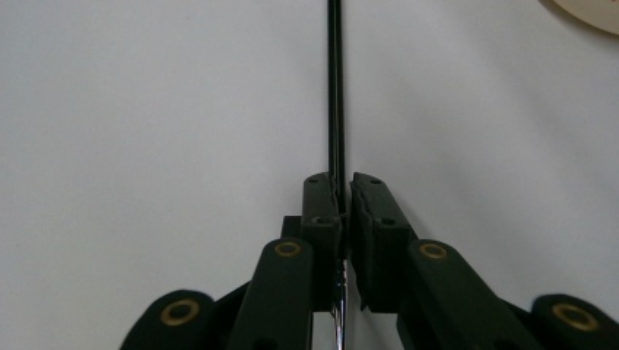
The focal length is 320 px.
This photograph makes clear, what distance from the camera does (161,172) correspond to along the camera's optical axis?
0.12m

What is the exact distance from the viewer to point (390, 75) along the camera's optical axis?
12.3cm

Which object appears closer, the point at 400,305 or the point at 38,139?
the point at 400,305

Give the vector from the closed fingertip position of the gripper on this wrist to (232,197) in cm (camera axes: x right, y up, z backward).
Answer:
(-3.7, -0.2, -0.3)

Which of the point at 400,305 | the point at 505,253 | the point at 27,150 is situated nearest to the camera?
the point at 400,305

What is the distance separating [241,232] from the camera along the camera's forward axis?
4.42 inches

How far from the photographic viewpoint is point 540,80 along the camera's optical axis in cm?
11.9

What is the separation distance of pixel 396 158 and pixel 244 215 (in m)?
0.06

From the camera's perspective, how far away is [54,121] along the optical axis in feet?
0.42

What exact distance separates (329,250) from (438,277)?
0.076 ft

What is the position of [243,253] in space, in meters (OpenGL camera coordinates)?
(-0.023, -0.027, -0.110)

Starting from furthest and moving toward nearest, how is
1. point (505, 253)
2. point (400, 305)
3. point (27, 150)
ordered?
point (27, 150) → point (505, 253) → point (400, 305)

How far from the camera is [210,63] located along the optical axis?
13.0 cm

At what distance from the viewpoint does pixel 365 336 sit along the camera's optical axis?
0.09 m

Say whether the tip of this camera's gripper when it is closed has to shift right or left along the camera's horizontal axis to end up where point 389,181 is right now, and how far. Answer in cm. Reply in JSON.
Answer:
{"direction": "right", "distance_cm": 2.0}

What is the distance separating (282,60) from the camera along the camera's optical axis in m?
0.13

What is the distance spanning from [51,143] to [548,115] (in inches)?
7.53

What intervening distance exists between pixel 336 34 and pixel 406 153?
0.06 metres

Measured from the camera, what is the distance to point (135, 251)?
0.11 m

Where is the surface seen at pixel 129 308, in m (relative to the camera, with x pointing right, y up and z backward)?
(-0.062, -0.046, -0.109)

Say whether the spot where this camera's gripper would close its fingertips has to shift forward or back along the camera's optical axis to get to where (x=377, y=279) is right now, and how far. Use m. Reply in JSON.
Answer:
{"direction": "back", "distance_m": 0.043}

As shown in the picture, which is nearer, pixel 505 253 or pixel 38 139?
pixel 505 253

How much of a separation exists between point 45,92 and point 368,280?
0.15 meters

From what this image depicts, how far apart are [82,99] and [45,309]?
0.265ft

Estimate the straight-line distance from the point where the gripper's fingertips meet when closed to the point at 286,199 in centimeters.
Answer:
1.7

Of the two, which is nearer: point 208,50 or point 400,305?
point 400,305

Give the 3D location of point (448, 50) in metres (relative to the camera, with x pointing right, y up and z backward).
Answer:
(0.055, 0.049, -0.125)
